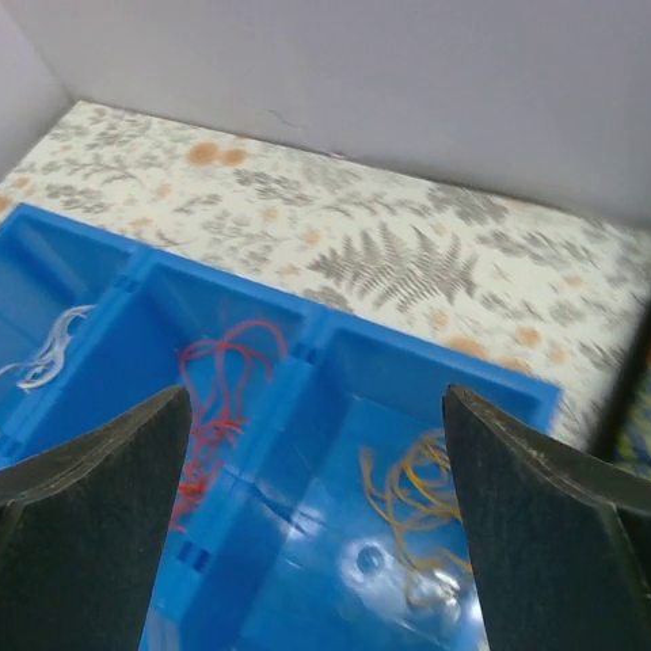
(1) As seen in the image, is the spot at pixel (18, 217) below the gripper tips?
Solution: no
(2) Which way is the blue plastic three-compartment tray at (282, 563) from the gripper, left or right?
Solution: left
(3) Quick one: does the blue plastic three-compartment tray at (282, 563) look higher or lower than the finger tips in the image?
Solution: lower
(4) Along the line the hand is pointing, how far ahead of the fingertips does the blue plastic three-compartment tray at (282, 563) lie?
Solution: roughly 3.7cm
